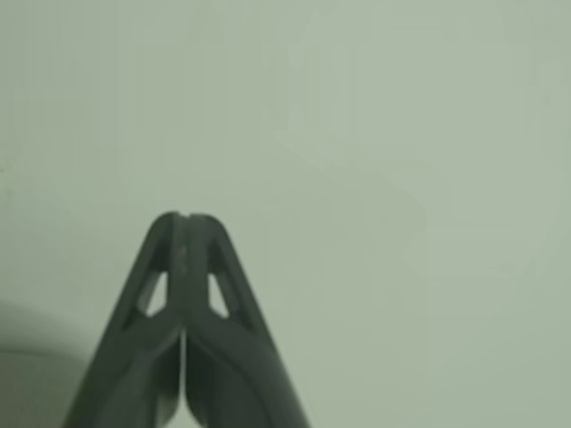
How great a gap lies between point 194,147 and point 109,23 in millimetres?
131

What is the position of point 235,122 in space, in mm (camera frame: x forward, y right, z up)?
(560, -44, 79)

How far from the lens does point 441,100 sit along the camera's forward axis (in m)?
0.52

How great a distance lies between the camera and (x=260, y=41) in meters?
0.52

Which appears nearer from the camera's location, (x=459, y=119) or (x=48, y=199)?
(x=459, y=119)

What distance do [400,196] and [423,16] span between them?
152 millimetres

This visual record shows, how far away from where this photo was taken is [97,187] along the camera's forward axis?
60.9 cm

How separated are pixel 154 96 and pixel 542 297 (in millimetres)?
388

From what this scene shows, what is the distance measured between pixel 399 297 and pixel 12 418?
0.43m

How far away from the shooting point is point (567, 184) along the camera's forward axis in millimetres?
548

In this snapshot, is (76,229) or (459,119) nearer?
(459,119)

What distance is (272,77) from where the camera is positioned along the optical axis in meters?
0.53

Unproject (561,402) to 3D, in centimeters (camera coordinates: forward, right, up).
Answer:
(68.3, 27.0, -18.7)

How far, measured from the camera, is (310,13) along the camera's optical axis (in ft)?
1.65

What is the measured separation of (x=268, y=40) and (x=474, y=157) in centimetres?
18.9

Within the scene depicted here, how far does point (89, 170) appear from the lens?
59.9cm

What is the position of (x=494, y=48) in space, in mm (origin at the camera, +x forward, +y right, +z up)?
(493, 149, 120)

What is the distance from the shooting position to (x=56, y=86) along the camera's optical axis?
55.2 centimetres

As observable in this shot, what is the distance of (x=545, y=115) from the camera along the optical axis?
0.52m

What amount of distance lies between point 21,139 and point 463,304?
0.44m

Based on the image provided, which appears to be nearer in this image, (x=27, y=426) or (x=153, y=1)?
(x=153, y=1)
